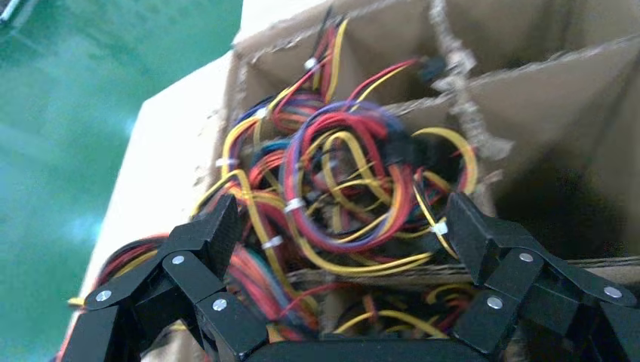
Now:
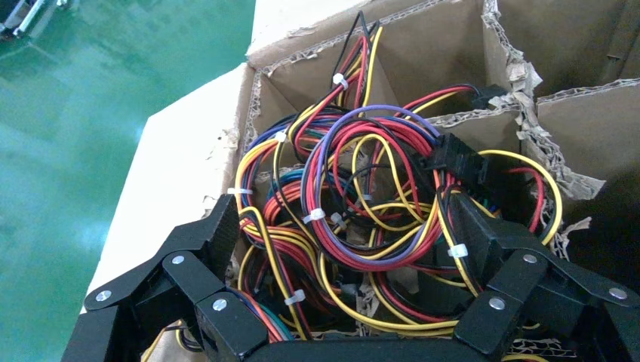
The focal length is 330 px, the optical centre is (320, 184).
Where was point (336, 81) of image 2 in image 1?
[307, 66]
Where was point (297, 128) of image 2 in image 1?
[275, 106]
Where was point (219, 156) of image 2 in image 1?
[208, 133]
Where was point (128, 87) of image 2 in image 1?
[117, 78]
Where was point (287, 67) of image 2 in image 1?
[268, 55]
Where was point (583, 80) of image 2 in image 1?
hidden
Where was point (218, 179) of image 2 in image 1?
[208, 152]
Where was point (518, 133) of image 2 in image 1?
[450, 109]
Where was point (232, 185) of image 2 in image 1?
[221, 156]
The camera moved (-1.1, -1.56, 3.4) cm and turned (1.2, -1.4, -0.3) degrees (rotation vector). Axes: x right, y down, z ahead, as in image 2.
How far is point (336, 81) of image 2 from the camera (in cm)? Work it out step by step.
In image 1: (307, 66)
Lens distortion: small
Corrected for the turn = (307, 66) rotated by (-1.2, 1.4, 0.3) degrees = (316, 74)
Parallax in x = 316 - 336 = -20 px
Pixels from centre = 316 - 320 = -4 px
Depth = (focal length * move right - pixels from centre * move ahead) / parallax = (330 * (-1.1) - (-4) * 3.4) / (-20) = (-363 - (-13.6)) / (-20) = -349.4 / (-20) = 17.5 cm
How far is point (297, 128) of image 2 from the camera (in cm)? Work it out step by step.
In image 1: (275, 106)
Lens distortion: small
Corrected for the turn = (275, 106) rotated by (-1.2, 1.4, 0.3) degrees = (284, 113)
Parallax in y = 113 - 128 = -15 px
Pixels from centre = 113 - 184 = -71 px
Depth = (focal length * move down - pixels from centre * move ahead) / parallax = (330 * (-1.56) - (-71) * 3.4) / (-15) = (-514.8 - (-241.4)) / (-15) = -273.4 / (-15) = 18.2 cm
